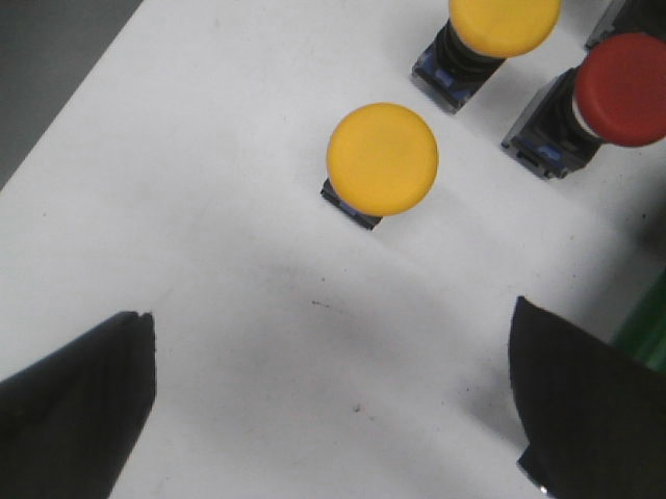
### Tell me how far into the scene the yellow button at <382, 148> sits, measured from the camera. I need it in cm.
17.4

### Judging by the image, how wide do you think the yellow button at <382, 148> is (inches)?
1.5

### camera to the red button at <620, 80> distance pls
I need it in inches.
6.9

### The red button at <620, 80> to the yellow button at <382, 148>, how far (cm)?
8.4

